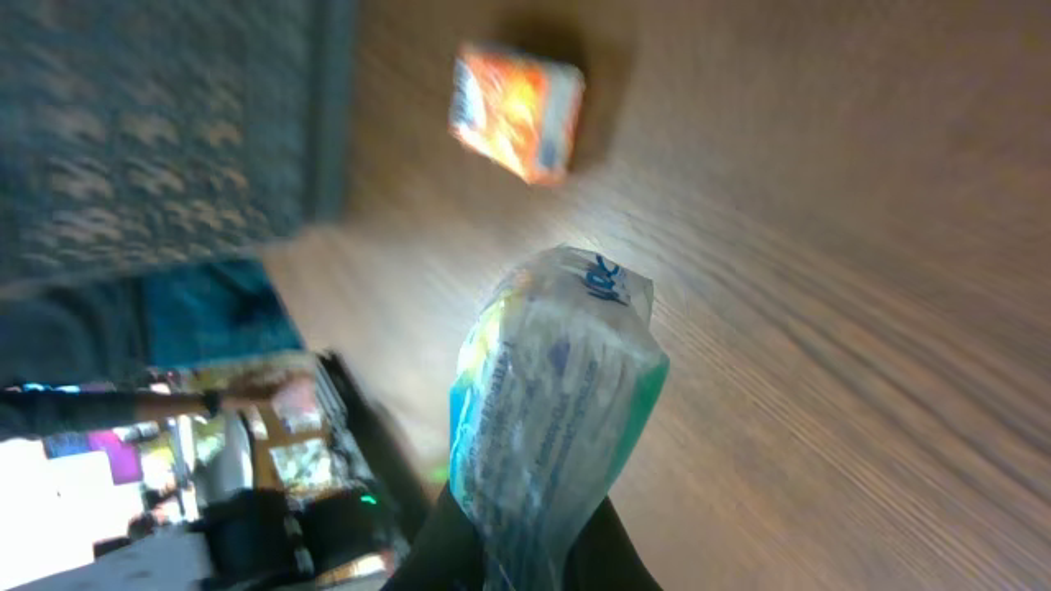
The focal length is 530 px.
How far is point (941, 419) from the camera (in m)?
0.164
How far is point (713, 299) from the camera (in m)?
0.222
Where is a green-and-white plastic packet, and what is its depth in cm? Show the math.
Position in the image: (564, 360)
Opposite edges: (457, 377), (622, 462)
Size in the image = sqrt((622 - 457)**2 + (462 - 377)**2) = 186 px
Actual size ~ 2.6 cm
Distance from the camera = focal length * actual size / size in the image = 530 * 2.6 / 186 = 7.4 cm
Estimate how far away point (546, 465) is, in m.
0.072
